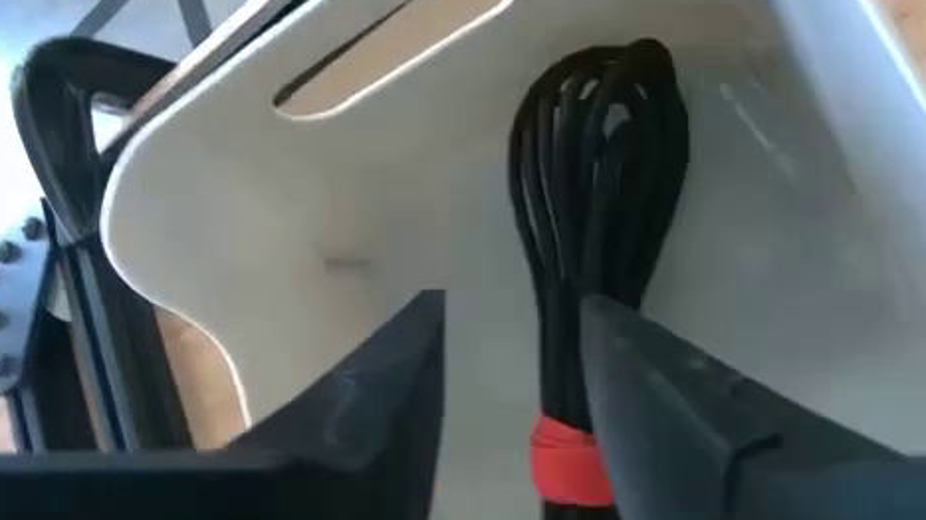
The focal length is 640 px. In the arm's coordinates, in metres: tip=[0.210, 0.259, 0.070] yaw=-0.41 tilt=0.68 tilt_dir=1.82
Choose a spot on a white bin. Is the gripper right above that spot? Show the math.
White bin: at (849, 280)
Where the gripper would land: (571, 321)
Error right in the image ≈ 0.055 m
Error up in the image ≈ 0.009 m
Image right, in the arm's axes = (cos(yaw), sin(yaw)) = (cos(-0.41), sin(-0.41)) = (0.917, -0.399)
Image up, in the arm's axes = (-sin(yaw), cos(yaw)) = (0.399, 0.917)
Move = error right × image right + error up × image up = 0.055 × (0.917, -0.399) + 0.009 × (0.399, 0.917) = (0.054, -0.014) m
Target = tip + move = (0.210, 0.259) + (0.054, -0.014) = (0.264, 0.245) m
Distance to move = √(0.054² + (-0.014)²) = 0.056 m
Lined up (within 0.02 m)? 0.056 ≥ 0.02, so no
